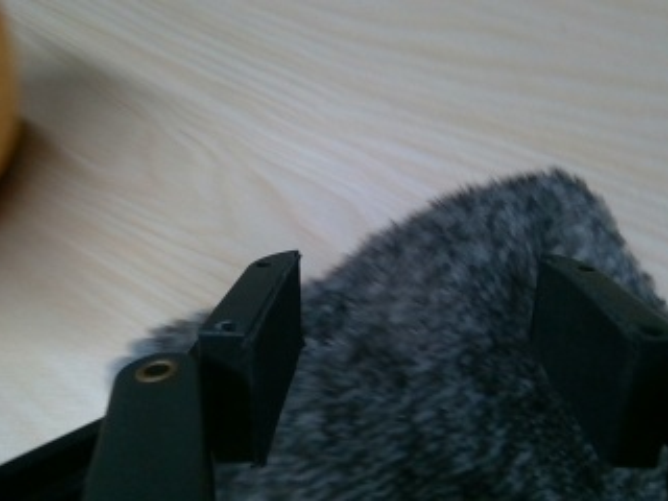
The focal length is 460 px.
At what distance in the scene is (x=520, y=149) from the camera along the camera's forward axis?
0.526 ft

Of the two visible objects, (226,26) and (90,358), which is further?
(226,26)

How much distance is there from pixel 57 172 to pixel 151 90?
0.05m

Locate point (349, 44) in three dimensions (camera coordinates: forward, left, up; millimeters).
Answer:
(202, -7, 92)

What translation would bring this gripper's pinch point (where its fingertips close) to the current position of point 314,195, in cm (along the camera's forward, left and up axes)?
(5.5, 2.5, 2.7)

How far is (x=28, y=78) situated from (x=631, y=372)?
268 mm

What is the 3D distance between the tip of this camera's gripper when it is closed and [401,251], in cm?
1.0

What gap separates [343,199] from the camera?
6.43 inches

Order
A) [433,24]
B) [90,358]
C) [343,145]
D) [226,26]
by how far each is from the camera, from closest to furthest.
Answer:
[90,358] → [343,145] → [433,24] → [226,26]

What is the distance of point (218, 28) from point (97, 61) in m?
0.06

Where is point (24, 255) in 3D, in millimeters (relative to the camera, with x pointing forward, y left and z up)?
(176, 113, -2)

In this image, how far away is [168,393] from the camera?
0.06 meters

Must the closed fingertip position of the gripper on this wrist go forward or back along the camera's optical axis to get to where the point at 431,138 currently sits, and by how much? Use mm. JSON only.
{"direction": "forward", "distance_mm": 58}

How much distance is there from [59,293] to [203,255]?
2.03 inches

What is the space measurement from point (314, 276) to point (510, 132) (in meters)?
0.09

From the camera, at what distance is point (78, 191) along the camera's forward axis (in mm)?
187

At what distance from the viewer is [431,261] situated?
0.11 m

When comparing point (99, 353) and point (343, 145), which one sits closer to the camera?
point (99, 353)

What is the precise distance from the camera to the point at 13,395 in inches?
5.90

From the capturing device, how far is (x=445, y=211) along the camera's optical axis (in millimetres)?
118

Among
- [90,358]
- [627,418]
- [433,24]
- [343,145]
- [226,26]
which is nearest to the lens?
[627,418]

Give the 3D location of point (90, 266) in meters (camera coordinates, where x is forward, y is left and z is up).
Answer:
(0.168, 0.086, -0.006)

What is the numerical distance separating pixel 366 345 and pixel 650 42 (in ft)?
0.58

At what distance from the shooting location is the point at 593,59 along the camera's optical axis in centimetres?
17.4

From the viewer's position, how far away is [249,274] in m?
0.09

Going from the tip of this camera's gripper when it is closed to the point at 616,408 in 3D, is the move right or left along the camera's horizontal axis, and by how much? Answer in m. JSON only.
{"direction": "right", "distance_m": 0.024}
